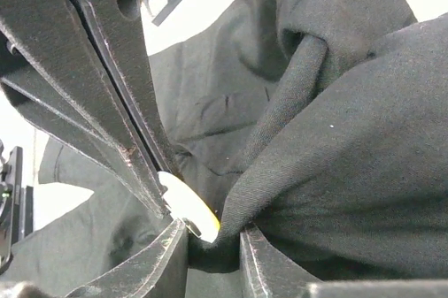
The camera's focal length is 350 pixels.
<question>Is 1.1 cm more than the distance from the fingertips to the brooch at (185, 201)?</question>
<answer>no</answer>
